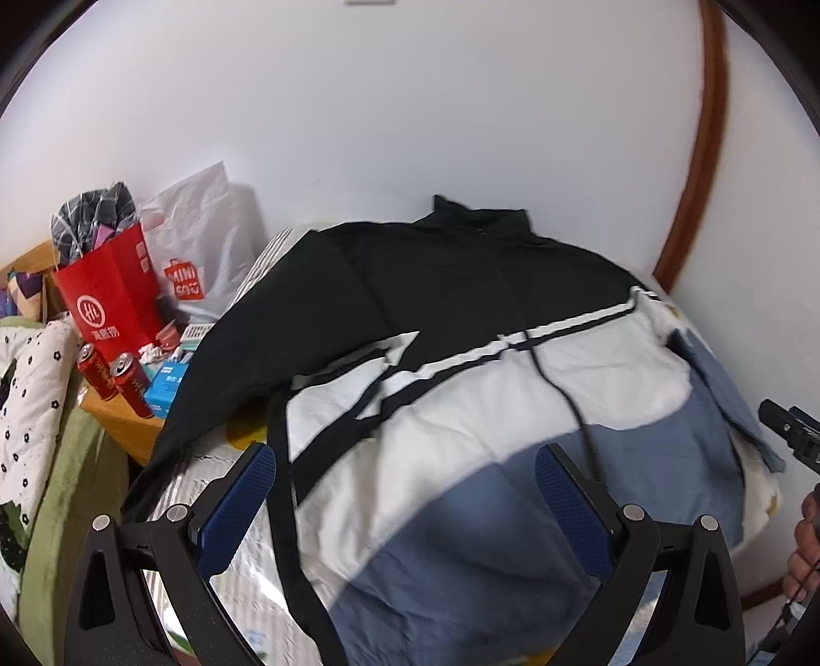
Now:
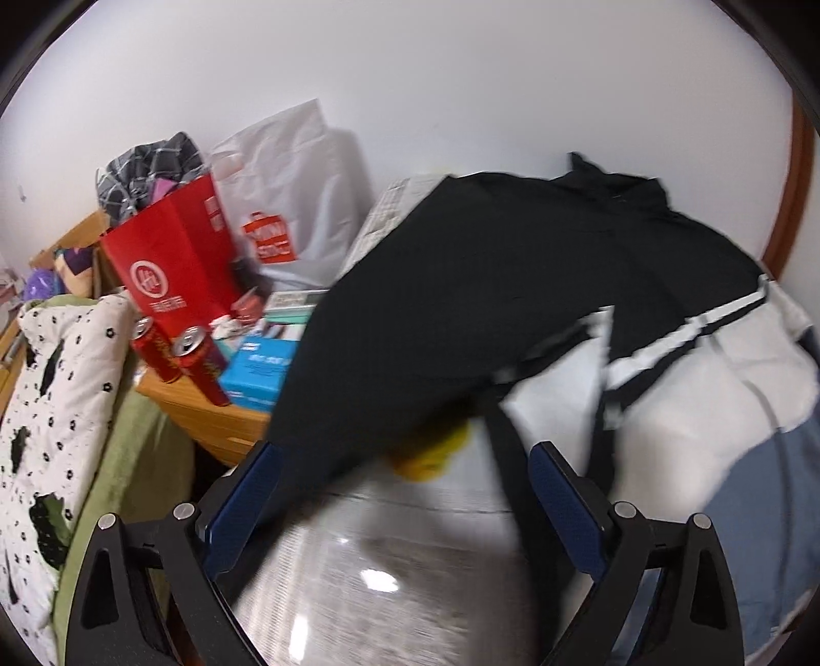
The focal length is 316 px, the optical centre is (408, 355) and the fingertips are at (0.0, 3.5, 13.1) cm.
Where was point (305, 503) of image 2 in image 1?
[178, 464]
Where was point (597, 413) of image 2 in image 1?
[356, 412]
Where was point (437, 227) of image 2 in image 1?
[287, 278]
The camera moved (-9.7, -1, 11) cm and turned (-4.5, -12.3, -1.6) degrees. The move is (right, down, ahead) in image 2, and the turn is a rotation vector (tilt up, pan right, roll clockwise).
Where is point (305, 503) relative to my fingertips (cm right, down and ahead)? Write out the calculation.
In image 1: (178, 464)
Lens distortion: too large to triangulate
Estimated depth: about 15.7 cm
Right of the camera: about -5.7 cm
Down from the camera: about 8.3 cm
Offset = (right, down, depth) - fingertips = (-5.7, 8.3, 15.7) - (0.0, 3.5, 13.1) = (-5.7, 4.8, 2.6) cm
If I closed now, would that point be between the fingertips? no
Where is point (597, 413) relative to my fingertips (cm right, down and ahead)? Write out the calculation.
In image 1: (356, 412)
Lens distortion: too large to triangulate
Estimated depth: about 15.5 cm
Right of the camera: about 10.8 cm
Down from the camera: about 3.3 cm
Offset = (right, down, depth) - fingertips = (10.8, 3.3, 15.5) - (0.0, 3.5, 13.1) = (10.8, -0.2, 2.4) cm
If I closed now, would that point be between the fingertips? no
